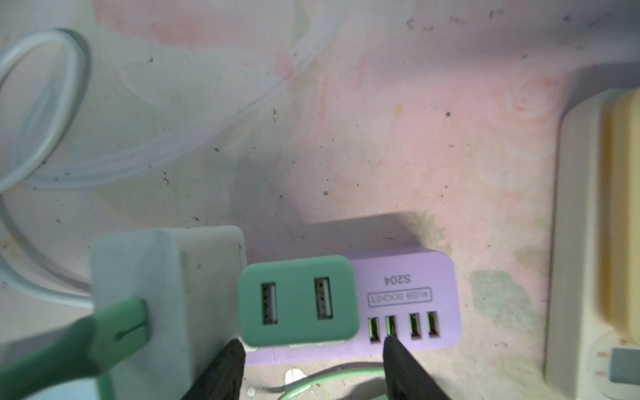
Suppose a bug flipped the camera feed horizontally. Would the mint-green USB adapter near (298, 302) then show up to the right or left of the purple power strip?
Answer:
Right.
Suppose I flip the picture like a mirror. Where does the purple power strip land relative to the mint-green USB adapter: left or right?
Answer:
Left.
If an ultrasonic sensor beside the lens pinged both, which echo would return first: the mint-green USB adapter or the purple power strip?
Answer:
The mint-green USB adapter.
